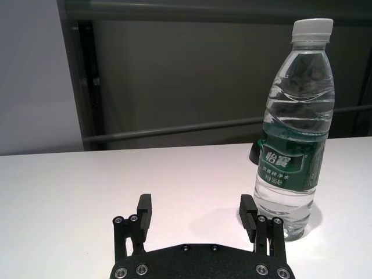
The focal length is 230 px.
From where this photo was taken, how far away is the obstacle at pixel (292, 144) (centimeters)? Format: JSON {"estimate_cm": 20.9}
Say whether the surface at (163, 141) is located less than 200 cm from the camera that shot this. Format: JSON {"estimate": true}
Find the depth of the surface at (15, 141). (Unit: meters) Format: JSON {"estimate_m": 0.443}
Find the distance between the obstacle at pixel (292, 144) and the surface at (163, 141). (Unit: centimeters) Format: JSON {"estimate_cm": 71.5}
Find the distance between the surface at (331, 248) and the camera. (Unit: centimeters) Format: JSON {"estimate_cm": 23.6}
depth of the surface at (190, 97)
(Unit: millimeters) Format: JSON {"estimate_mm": 863}
